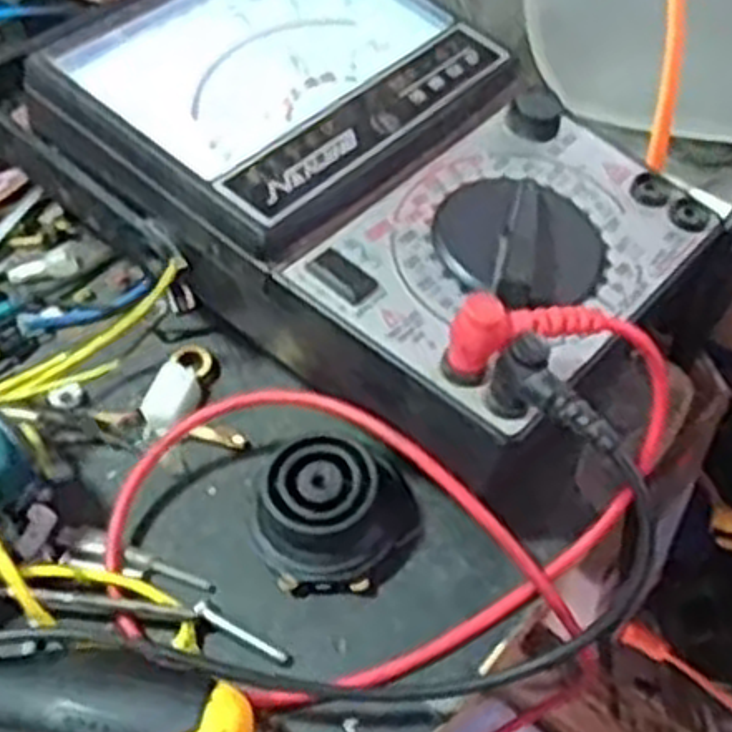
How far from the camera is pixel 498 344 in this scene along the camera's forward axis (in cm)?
25.8

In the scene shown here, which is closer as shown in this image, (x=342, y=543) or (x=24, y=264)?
(x=342, y=543)

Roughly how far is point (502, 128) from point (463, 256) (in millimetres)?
52

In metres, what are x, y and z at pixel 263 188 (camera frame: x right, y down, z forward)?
(-0.025, -0.044, 0.287)

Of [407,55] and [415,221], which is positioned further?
[407,55]

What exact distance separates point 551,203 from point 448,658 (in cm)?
12.2

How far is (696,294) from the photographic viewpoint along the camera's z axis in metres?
0.342

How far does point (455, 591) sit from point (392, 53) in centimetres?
15.5

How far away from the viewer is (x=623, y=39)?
0.323 metres

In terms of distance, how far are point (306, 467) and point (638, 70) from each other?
150mm

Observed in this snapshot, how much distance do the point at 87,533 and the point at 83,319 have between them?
0.073m

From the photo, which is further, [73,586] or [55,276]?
[55,276]

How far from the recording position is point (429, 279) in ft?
0.949

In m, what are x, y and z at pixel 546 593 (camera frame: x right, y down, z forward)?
(0.045, 0.056, 0.287)

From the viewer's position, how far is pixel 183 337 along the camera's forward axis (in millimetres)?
342

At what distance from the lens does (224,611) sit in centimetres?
29.4

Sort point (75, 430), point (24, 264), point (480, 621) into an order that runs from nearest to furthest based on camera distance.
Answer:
point (480, 621), point (75, 430), point (24, 264)

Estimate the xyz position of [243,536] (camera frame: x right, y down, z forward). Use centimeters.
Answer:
(-3.2, 4.4, 30.5)

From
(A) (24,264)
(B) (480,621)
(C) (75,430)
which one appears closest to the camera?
(B) (480,621)

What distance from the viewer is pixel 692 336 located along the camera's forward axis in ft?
1.137

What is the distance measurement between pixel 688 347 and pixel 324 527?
5.25 inches

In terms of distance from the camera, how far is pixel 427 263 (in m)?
0.292

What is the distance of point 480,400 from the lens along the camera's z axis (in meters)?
0.268
